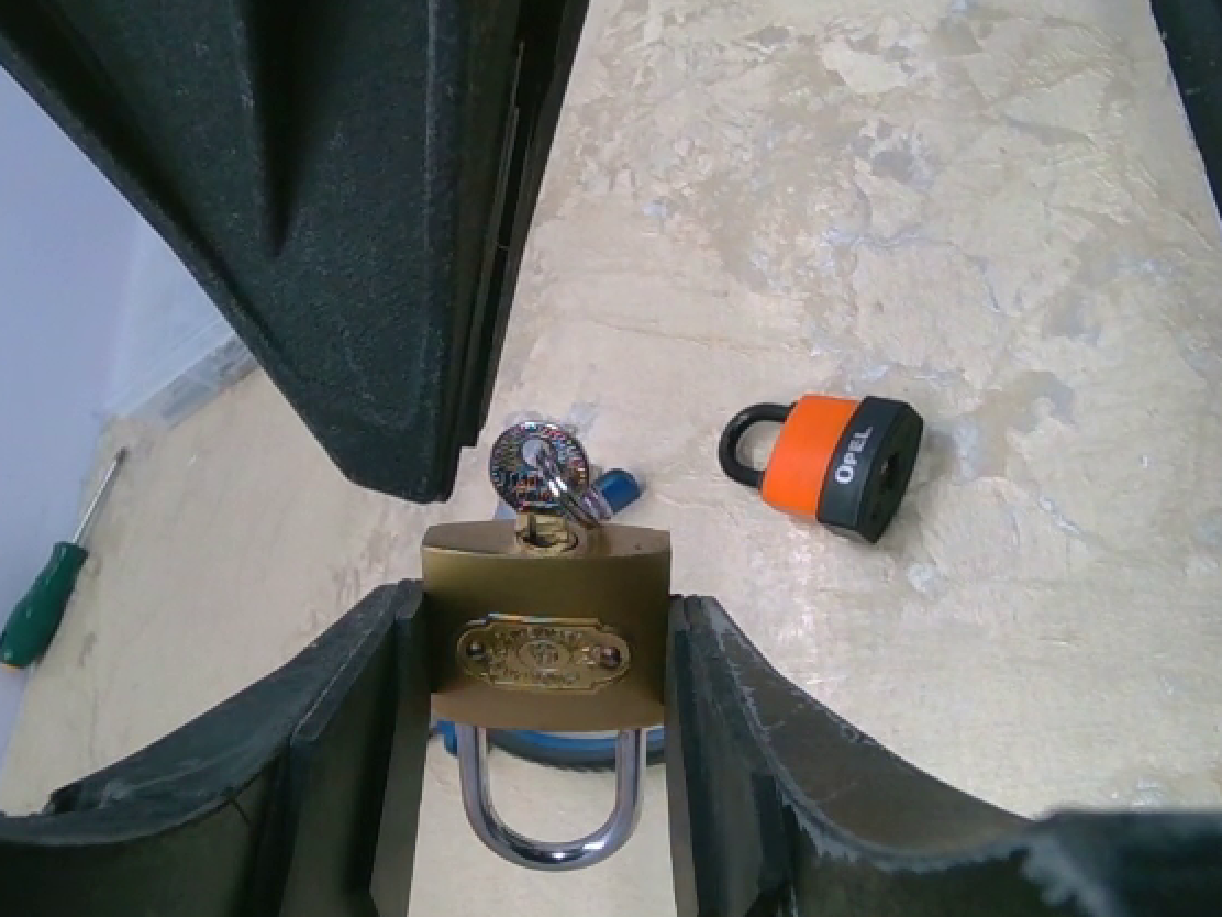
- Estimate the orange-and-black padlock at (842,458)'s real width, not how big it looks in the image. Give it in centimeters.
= 4.1
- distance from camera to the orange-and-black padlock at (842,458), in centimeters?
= 30.4
